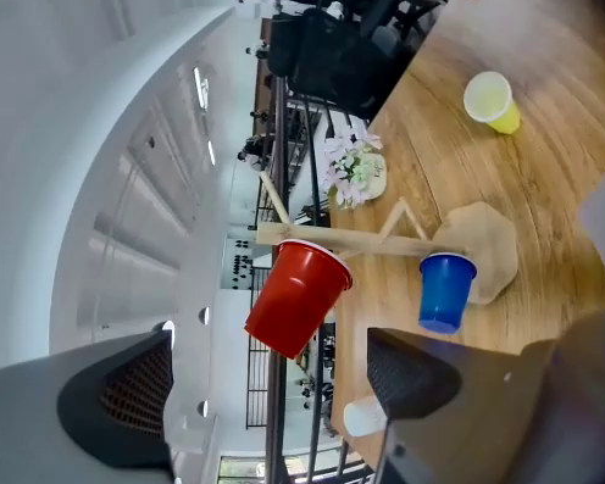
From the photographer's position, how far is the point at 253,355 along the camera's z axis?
5386 mm

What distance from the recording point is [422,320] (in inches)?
7.35

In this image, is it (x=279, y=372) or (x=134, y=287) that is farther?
(x=134, y=287)

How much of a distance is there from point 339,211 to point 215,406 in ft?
23.635

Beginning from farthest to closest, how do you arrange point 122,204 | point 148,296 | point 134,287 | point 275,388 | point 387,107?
point 148,296 > point 134,287 > point 122,204 > point 275,388 > point 387,107

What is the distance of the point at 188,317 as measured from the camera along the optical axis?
5.010 m

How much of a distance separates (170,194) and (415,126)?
18.030ft

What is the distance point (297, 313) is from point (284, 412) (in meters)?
0.897

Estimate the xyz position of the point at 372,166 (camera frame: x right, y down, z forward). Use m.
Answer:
(0.186, -0.196, 0.457)

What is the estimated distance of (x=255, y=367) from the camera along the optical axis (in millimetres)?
5257

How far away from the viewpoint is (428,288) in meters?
0.197

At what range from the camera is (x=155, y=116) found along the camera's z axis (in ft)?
8.754

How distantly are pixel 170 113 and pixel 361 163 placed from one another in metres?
5.181

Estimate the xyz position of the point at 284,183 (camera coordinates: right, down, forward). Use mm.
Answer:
(-93, -326, 988)

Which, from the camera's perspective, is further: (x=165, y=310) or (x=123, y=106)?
(x=165, y=310)

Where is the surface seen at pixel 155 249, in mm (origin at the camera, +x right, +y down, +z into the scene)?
(-3769, 184, 3815)

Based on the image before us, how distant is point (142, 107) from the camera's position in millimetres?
949

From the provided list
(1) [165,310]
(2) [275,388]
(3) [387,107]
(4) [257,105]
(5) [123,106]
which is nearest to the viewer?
(3) [387,107]

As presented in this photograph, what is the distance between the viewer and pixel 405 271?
1.313ft

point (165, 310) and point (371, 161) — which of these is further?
point (165, 310)

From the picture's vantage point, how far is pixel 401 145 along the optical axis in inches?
16.46

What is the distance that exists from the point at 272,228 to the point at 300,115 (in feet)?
13.306

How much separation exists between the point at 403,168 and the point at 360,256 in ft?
0.929
